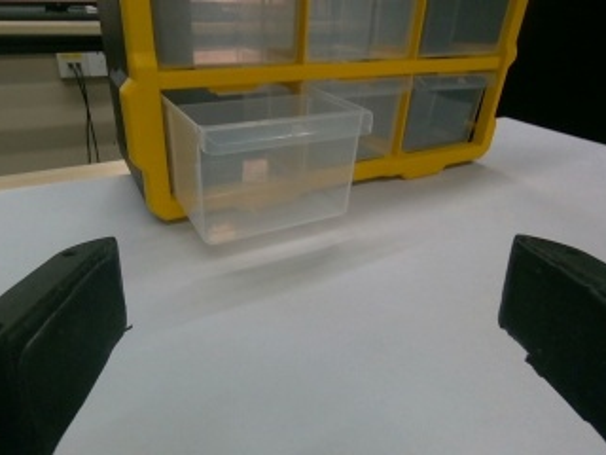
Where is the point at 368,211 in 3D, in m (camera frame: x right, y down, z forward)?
(0.058, -0.015, 0.379)

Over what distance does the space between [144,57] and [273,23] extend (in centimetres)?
10.3

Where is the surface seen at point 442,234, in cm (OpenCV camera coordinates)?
(11.5, 0.5, 35.3)

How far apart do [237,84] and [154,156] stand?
83 mm

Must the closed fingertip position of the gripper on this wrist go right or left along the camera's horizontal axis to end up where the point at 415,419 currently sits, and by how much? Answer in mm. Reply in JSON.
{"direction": "right", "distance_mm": 52}

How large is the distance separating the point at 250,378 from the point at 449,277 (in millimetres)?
164

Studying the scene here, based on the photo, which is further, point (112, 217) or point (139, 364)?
point (112, 217)

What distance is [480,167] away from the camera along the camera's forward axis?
49.4 cm

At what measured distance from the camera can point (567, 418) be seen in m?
0.207

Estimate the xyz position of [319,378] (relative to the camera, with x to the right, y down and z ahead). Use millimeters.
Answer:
(8, 78, 213)

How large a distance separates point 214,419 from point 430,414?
102 mm

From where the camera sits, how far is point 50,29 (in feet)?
3.528

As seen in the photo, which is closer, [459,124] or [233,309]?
[233,309]

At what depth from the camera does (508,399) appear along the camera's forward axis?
21.4cm

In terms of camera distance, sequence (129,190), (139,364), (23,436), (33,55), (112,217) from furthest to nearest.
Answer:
(33,55)
(129,190)
(112,217)
(139,364)
(23,436)

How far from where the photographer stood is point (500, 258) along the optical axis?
0.327 meters

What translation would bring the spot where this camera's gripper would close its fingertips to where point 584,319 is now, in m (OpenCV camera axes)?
(0.049, 0.009, -0.038)

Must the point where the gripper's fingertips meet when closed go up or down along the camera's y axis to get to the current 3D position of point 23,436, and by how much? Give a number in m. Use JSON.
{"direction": "down", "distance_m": 0.023}

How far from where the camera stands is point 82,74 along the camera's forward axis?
1.200 metres

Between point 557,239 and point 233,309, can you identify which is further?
point 557,239

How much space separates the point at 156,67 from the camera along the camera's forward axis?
271 mm

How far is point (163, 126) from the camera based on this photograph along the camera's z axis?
0.288m

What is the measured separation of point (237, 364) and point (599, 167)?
20.39 inches

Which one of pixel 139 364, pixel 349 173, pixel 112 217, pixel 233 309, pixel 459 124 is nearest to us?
pixel 139 364

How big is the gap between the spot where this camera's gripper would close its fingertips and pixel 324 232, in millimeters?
227

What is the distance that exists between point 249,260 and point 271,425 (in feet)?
0.433

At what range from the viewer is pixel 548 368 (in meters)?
0.084
